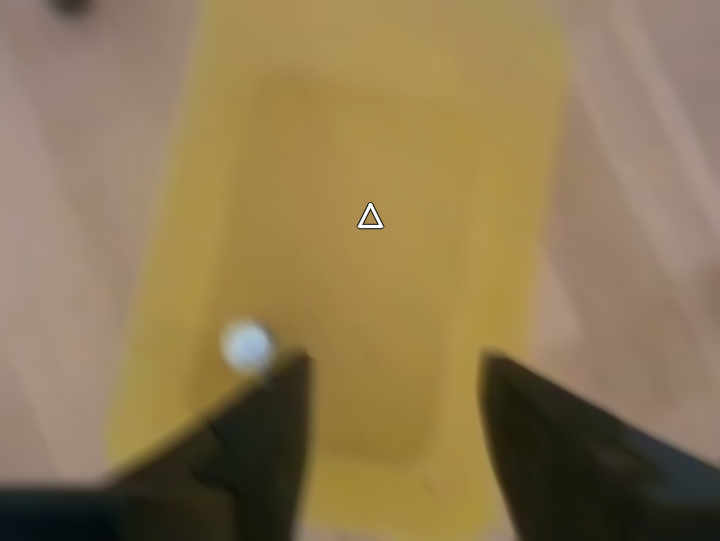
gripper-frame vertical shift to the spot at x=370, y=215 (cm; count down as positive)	-0.7
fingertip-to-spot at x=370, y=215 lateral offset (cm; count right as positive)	-0.4
